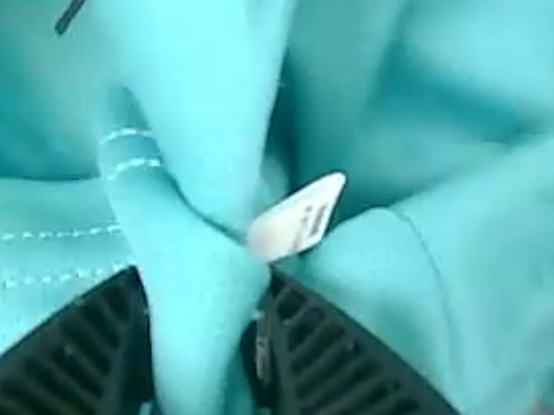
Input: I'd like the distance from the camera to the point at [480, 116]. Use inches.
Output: 7.1 inches
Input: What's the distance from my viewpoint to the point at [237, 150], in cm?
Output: 12.9 centimeters
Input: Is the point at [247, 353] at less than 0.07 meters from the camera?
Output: no
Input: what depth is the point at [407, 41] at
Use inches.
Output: 7.0 inches
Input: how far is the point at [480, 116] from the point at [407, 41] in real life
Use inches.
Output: 0.8 inches
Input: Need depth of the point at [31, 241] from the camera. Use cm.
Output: 14.4 centimeters
